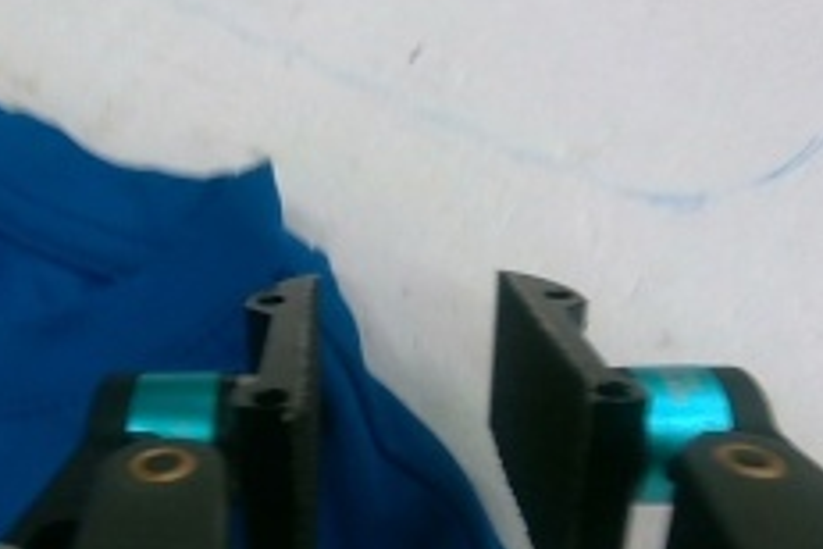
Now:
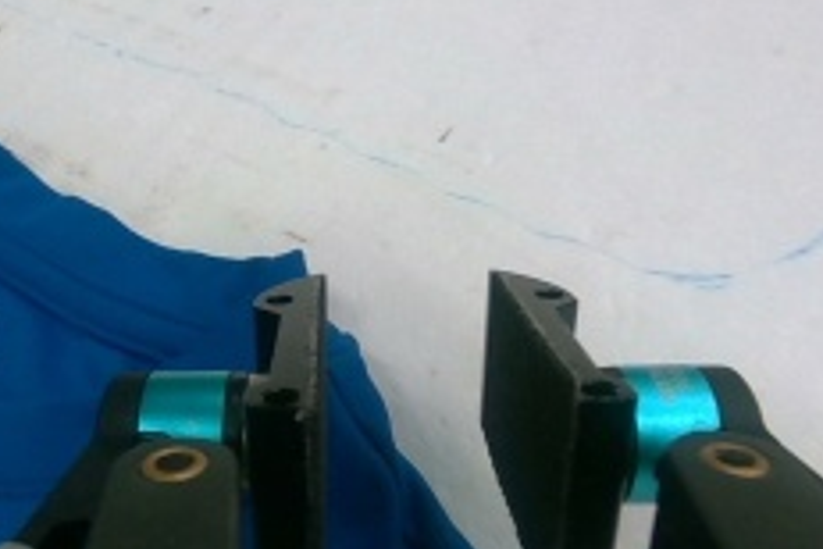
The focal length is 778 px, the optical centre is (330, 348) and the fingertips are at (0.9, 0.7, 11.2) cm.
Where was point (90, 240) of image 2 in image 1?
[40, 158]
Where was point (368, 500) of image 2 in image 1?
[341, 418]
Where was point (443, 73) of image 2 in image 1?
out of view
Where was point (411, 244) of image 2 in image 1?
[381, 162]
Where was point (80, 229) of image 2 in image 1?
[29, 147]
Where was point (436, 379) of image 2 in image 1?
[408, 299]
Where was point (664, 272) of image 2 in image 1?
[639, 192]
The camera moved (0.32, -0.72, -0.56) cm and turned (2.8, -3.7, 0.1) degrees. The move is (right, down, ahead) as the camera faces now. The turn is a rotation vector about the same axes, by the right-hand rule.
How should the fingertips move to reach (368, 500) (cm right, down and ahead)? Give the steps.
Match in image 1: (341, 418)
Lens distortion: small
With the camera's turn undone = (341, 418) rotated by (-2.8, 3.7, -0.1) degrees = (392, 457)
Shift in y = 457 − 500 = -43 px
Pixels from centre = 457 − 348 = 109 px
Depth = (focal length × move down − pixels from centre × move ahead) ÷ shift = (778 × (-0.72) − 109 × (-0.56)) ÷ (-43) = (-560.16 − (-61.04)) ÷ (-43) = -499.12 ÷ (-43) = 11.6 cm
Right of the camera = (x − centre x) × depth ÷ focal length = (368 − 330) × 11.6 ÷ 778 = 0.6 cm
Down from the camera = (y − centre y) × depth ÷ focal length = (500 − 348) × 11.6 ÷ 778 = 2.3 cm
Offset = (right, down, depth) − fingertips = (0.6, 2.3, 11.6) − (0.9, 0.7, 11.2) = (-0.3, 1.6, 0.4) cm
Is that point where the fingertips would close? maybe
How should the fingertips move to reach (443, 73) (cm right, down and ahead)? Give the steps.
Match in image 1: out of view, so can't triangulate
Estimated depth ≈ 17.4 cm
Right of the camera = (x − centre x) × depth ÷ focal length = (443 − 330) × 17.4 ÷ 778 = 2.5 cm
Down from the camera = (y − centre y) × depth ÷ focal length = (73 − 348) × 17.4 ÷ 778 = -6.2 cm
Offset = (right, down, depth) − fingertips = (2.5, -6.2, 17.4) − (0.9, 0.7, 11.2) = (1.6, -6.9, 6.2) cm
Is that point where the fingertips would close? no
